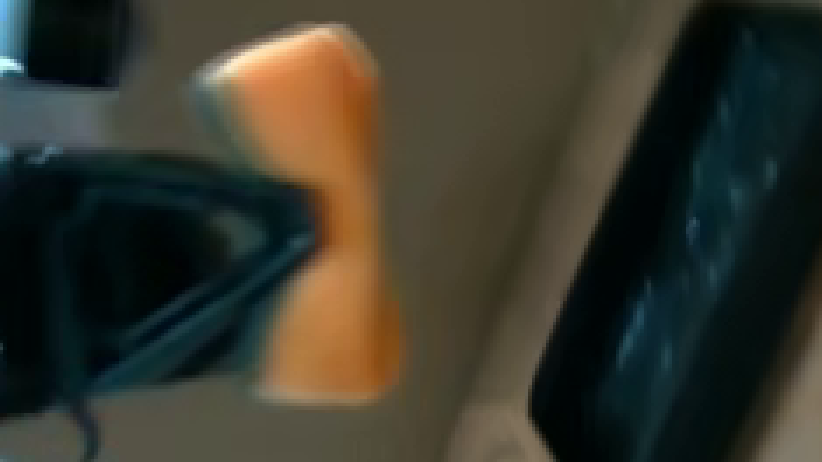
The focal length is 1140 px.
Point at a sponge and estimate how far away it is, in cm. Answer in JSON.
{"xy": [292, 89], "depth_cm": 28.5}
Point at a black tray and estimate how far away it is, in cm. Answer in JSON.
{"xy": [743, 75], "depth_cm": 63.4}
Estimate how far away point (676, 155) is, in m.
0.66
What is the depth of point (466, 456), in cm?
90.6
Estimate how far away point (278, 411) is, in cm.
92.6
